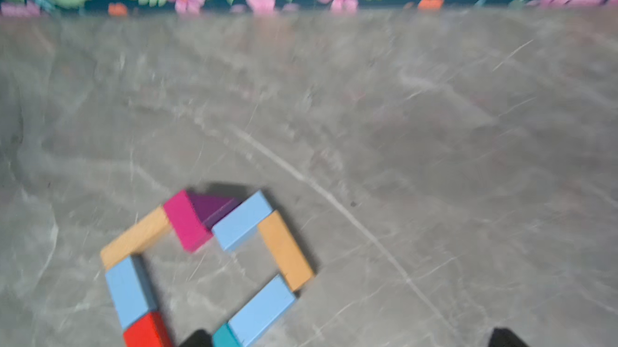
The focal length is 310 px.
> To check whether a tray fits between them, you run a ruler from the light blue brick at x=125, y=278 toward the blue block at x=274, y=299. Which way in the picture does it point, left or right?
Right
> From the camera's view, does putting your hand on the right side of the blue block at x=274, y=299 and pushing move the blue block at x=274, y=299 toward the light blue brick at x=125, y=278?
Yes
